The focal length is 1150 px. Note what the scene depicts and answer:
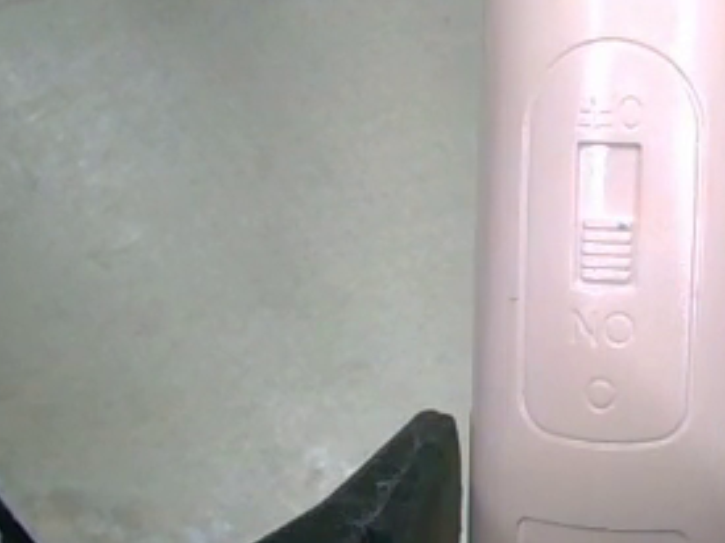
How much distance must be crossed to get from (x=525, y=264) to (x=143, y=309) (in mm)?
248

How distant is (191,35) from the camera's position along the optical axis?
33.6 cm

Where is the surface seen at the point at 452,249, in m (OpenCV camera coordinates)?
(0.026, -0.006, 0.328)

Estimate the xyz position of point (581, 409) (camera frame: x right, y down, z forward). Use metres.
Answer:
(0.021, 0.013, 0.108)

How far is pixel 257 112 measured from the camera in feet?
1.10

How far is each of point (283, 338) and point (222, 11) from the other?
92 mm

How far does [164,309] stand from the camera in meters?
0.34

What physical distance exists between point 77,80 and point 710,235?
266 millimetres

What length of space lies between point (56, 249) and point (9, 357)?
0.112ft

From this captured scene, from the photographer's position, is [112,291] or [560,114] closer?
[560,114]

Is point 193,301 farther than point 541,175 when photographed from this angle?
Yes

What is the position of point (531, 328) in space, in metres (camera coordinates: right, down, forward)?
(0.016, 0.005, 0.110)

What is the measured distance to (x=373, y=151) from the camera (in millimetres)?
330

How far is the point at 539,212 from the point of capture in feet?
0.36

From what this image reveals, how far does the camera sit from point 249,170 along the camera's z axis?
0.34m

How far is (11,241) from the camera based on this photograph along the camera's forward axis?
13.82 inches

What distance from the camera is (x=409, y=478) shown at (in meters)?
0.12

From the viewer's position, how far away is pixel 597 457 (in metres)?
0.11

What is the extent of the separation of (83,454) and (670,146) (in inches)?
10.94

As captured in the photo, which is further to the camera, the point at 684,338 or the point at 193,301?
the point at 193,301

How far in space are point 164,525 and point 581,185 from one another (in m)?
0.27
